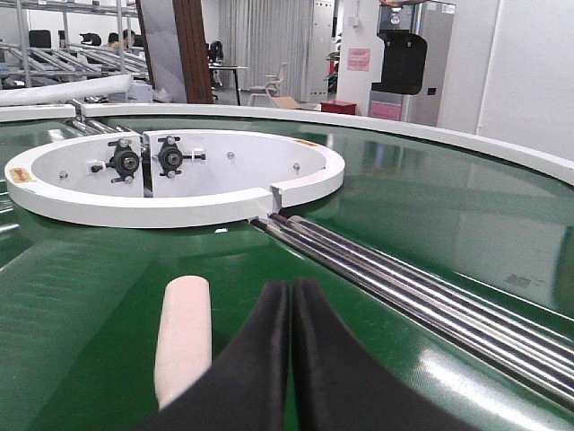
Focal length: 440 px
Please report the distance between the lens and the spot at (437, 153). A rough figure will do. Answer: It's roughly 1246mm from the lens.
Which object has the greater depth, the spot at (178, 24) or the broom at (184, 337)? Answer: My answer is the spot at (178, 24).
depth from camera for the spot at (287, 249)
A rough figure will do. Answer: About 597mm from the camera.
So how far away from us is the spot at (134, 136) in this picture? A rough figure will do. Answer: Close to 1071mm.
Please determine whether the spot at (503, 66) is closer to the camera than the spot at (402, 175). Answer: no
